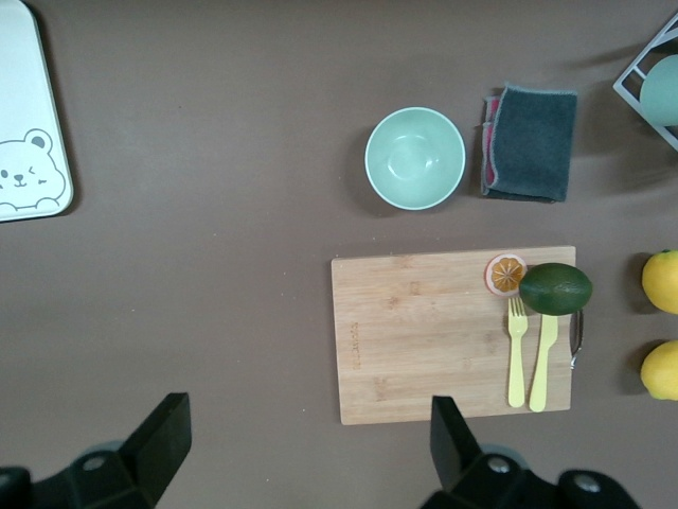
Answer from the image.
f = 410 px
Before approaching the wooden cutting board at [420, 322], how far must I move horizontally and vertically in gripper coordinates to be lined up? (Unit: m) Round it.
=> Right by 0.12 m and down by 0.08 m
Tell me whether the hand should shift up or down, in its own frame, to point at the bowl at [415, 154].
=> Up
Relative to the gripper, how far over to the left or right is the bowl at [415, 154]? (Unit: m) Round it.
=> Right by 0.11 m
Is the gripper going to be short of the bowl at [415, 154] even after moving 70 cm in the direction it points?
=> Nope
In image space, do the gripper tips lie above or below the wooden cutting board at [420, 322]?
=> Below
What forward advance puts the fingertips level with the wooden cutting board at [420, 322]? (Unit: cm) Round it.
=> Roughly 39 cm
